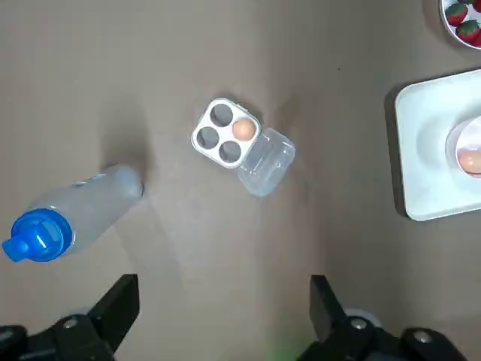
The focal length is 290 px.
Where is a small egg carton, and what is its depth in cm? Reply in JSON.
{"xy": [213, 138], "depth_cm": 53.9}
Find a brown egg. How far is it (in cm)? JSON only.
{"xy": [244, 127], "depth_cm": 49.5}
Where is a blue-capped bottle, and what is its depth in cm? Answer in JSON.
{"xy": [65, 219], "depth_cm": 34.4}
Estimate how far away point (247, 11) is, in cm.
50.5
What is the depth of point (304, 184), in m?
0.574
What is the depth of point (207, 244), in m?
0.600
